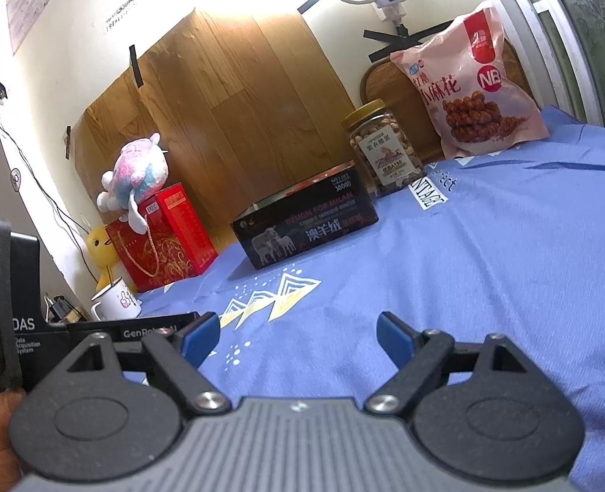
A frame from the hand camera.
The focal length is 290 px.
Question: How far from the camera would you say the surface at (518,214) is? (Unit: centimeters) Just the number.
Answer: 22.2

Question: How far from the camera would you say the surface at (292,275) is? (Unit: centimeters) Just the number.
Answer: 36.1

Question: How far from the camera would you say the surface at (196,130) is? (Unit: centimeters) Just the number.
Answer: 58.7

